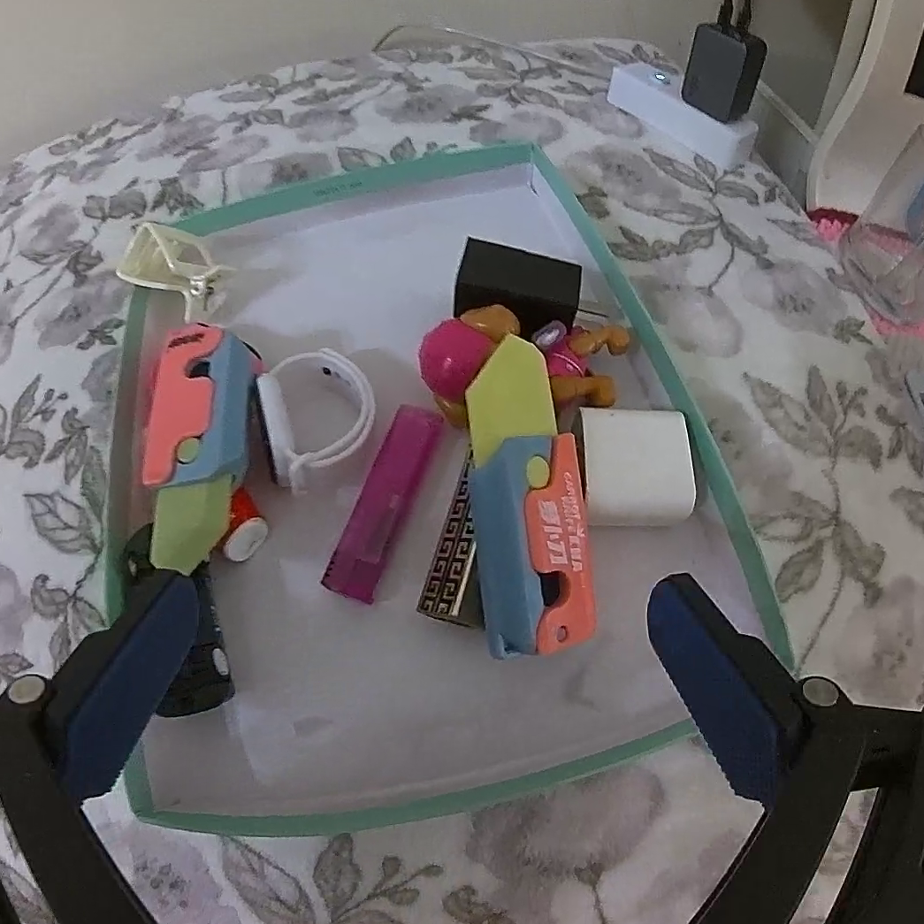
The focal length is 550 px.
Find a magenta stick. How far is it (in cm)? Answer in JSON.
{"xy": [380, 499], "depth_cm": 20.4}
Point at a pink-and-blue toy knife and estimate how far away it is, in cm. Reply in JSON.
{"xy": [194, 429], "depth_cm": 19.1}
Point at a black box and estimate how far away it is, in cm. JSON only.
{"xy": [518, 283], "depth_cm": 21.3}
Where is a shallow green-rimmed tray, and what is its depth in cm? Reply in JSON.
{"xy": [699, 446], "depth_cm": 18.7}
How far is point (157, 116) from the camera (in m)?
0.424
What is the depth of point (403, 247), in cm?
28.5
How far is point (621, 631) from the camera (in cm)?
17.8
